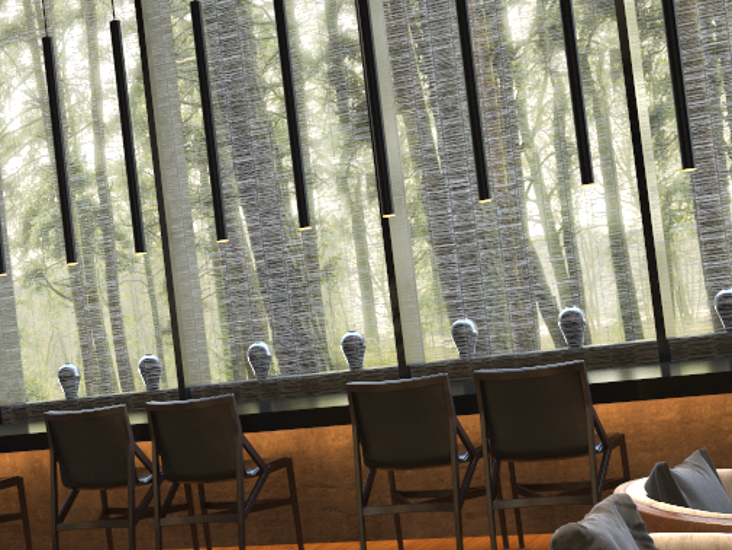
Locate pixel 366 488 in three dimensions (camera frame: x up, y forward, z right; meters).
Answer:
(-0.93, 5.57, 0.00)

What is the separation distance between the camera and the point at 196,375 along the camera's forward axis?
8.23m

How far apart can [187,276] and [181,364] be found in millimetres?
563

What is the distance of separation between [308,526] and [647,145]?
2792 mm

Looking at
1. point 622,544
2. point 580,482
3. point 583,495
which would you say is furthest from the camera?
point 580,482

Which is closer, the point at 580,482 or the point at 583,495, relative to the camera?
the point at 583,495

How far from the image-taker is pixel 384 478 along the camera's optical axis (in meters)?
6.29

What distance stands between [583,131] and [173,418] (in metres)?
2.29

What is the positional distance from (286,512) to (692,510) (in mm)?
3878

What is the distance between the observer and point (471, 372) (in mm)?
7434

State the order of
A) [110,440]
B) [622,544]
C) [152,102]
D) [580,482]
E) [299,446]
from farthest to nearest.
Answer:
[152,102]
[299,446]
[110,440]
[580,482]
[622,544]

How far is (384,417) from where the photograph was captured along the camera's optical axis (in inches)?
215

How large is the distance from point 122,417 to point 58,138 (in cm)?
186

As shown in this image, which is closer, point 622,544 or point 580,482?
point 622,544

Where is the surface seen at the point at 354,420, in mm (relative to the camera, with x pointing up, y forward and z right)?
(-625, 5520, -51)

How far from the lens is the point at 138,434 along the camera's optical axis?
6423 mm

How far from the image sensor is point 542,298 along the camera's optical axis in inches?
807

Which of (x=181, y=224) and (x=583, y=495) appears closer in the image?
(x=583, y=495)

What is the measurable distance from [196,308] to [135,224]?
1.39 metres

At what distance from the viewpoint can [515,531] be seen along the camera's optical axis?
6048 millimetres

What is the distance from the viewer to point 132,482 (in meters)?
5.93

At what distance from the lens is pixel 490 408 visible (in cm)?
531

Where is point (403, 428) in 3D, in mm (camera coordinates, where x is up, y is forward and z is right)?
(-653, 5447, 158)
